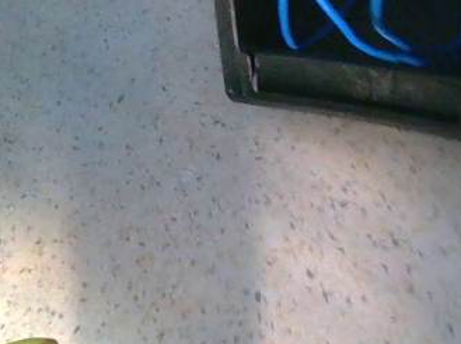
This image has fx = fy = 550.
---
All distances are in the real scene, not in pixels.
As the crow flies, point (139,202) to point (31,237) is 67 mm.
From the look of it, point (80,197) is 304 mm from the camera.
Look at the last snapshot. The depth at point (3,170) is 329 mm.
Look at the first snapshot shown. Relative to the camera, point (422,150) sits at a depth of 245 mm.
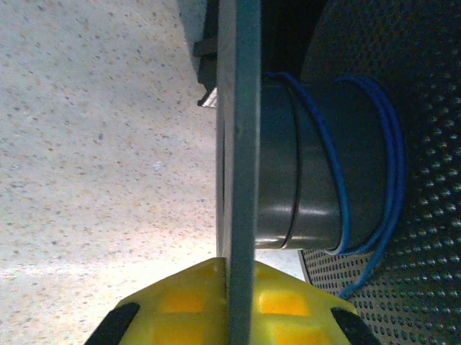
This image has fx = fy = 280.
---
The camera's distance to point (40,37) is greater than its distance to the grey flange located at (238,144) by 171 mm.
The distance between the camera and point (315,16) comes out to 304 mm.
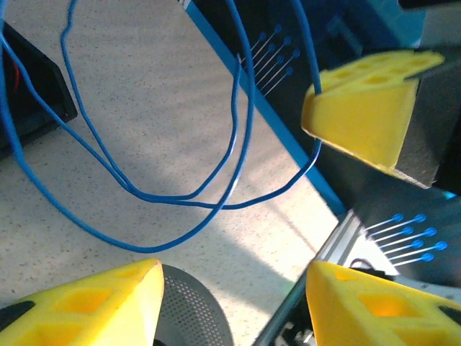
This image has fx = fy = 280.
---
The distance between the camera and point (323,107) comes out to 112 mm.
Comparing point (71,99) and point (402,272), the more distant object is point (402,272).
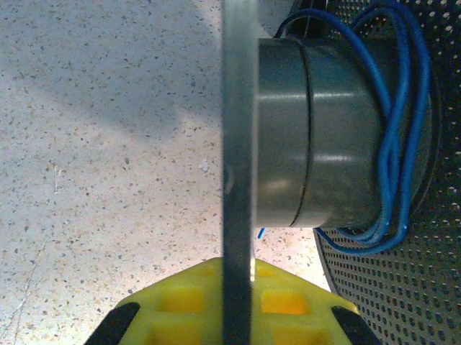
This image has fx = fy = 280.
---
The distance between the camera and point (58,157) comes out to 228 mm.
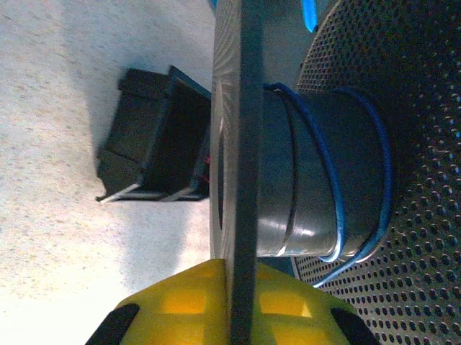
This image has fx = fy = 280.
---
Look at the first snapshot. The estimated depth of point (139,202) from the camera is 291 mm.
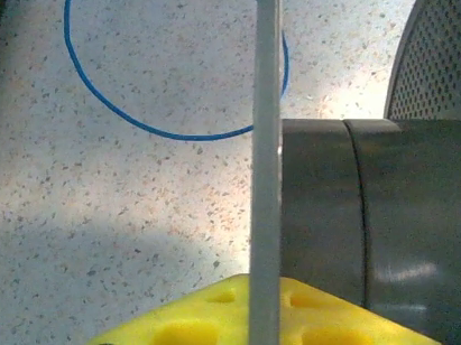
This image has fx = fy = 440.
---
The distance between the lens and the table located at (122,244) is 272 mm.
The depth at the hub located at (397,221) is 112 mm.
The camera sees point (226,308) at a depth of 78 mm.
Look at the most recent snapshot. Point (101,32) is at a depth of 310 mm.
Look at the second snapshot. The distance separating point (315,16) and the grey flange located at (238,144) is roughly 322 mm.
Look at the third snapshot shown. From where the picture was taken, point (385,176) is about 631 mm away.
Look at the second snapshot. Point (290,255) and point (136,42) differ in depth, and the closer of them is point (136,42).
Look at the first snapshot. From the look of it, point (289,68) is 232 mm from the camera.
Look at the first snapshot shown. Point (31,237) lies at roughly 309 mm from the camera.
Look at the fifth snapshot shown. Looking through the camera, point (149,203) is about 472 mm away.
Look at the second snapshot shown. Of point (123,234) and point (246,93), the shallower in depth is point (246,93).
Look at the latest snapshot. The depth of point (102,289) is 266 mm.
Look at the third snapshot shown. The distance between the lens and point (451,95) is 110 mm.
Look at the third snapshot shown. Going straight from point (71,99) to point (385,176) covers 630 mm.
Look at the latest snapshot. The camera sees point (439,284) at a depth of 110 mm.
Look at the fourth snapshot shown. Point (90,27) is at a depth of 238 mm.
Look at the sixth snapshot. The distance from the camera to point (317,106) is 284 mm.
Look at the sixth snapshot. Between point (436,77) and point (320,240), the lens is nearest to point (320,240).
